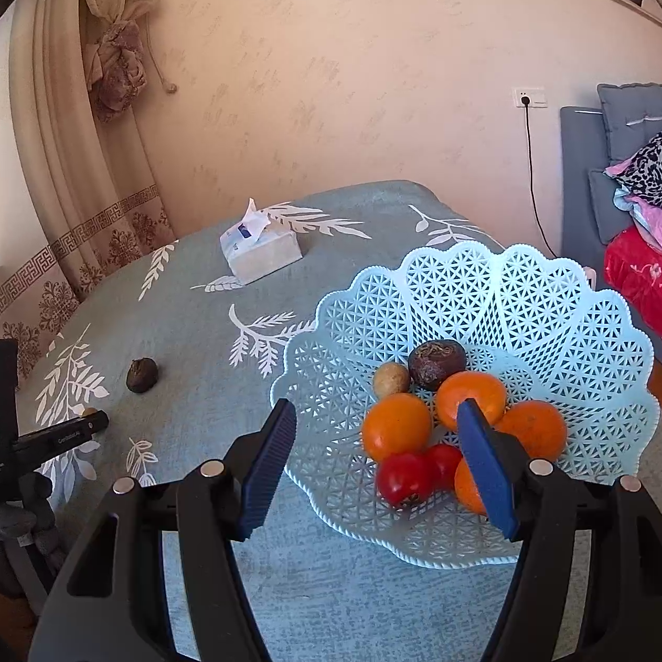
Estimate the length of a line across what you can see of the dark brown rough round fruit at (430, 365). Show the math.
Actual size ≈ 3.9 cm
Edges: (411, 379), (460, 344)
Size in pixels = sqrt((460 - 411)^2 + (379 - 344)^2) = 60 px
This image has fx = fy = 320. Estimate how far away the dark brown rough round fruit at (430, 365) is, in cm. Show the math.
Distance from the camera = focal length * actual size / size in pixels = 320 * 3.9 / 60 = 20.8 cm
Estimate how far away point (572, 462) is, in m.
0.133
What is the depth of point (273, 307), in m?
0.337
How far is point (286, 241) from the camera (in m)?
0.393
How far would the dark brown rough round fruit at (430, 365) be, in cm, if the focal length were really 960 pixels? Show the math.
Distance from the camera = focal length * actual size / size in pixels = 960 * 3.9 / 60 = 62.4 cm
